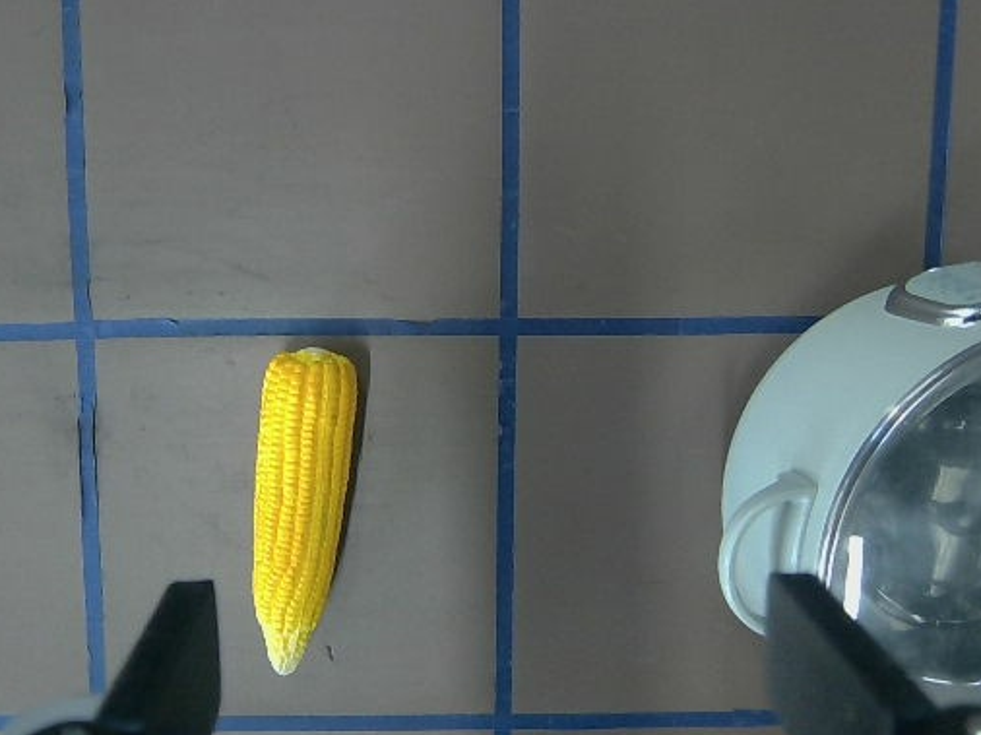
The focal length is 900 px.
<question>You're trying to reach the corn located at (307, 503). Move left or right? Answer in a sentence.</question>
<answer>Compared with the jaws, the corn located at (307, 503) is off to the left.</answer>
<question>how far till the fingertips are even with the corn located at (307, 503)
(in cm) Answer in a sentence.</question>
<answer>Moving straight along its axis, the tool tip reaches the level of the corn located at (307, 503) after 30.8 cm.</answer>
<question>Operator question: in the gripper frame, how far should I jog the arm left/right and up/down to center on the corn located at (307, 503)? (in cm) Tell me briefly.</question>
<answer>The gripper should go 7.0 cm left and 9.6 cm down.</answer>
